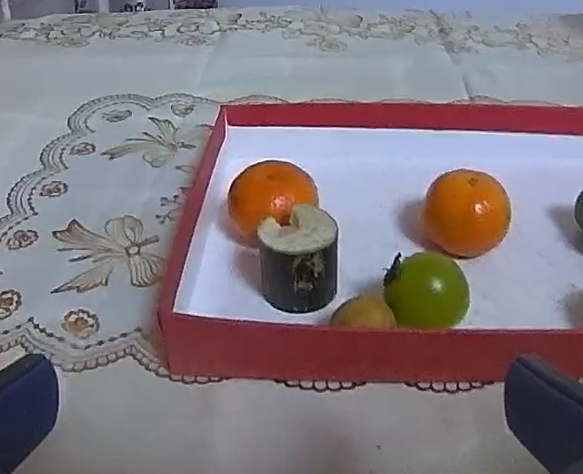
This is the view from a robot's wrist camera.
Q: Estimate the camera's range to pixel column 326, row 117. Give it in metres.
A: 0.396 m.
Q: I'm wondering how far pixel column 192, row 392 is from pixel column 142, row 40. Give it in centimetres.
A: 42.5 cm.
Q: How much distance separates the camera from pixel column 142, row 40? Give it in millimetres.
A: 595 mm.
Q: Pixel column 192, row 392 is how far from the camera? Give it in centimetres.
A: 25.8 cm.
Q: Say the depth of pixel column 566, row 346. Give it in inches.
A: 9.5 in.
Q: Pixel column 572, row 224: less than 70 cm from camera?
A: Yes.
